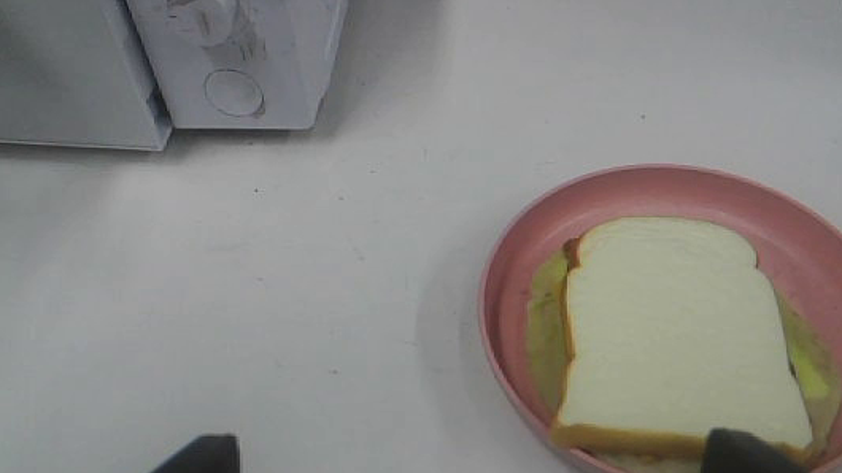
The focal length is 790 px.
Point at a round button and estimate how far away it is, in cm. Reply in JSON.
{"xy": [234, 92], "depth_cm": 50.0}
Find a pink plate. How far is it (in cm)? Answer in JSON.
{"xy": [812, 265], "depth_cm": 43.6}
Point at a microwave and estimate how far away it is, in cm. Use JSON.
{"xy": [107, 40], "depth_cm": 47.3}
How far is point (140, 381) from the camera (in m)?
0.41
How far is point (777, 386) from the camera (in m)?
0.35
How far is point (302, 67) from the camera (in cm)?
48.6
